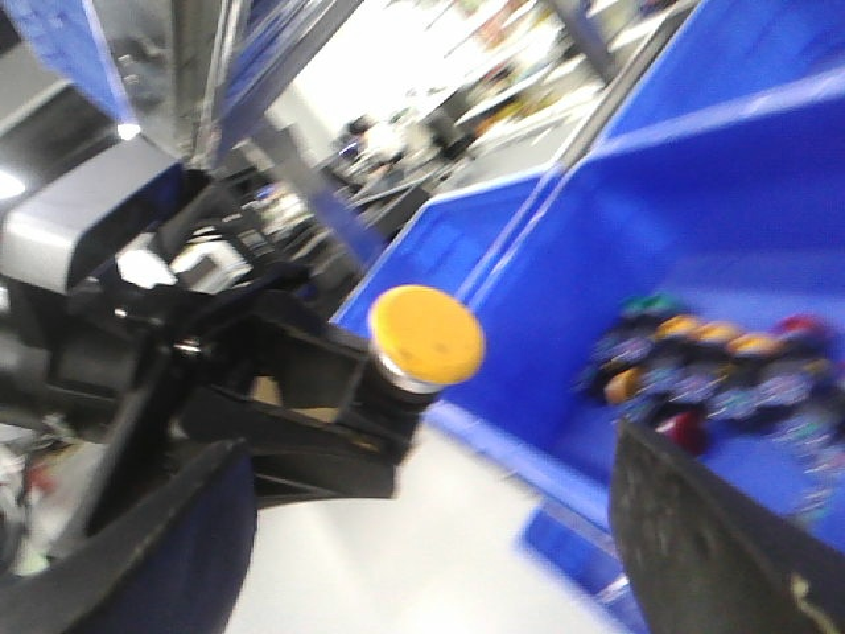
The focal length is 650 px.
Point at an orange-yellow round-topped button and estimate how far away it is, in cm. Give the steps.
Position in the image: (424, 329)
Endpoints: (376, 301), (477, 368)
Size in pixels = sqrt((477 - 376)**2 + (368 - 301)**2) = 121 px
True size ~ 3.7 cm
Distance from the camera = focal length * true size / size in pixels = 650 * 3.7 / 121 = 19.9 cm
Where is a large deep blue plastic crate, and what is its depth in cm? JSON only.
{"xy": [737, 49], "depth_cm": 73.5}
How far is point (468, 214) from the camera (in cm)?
100.8
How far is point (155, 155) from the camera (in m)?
0.24
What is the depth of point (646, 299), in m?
0.66
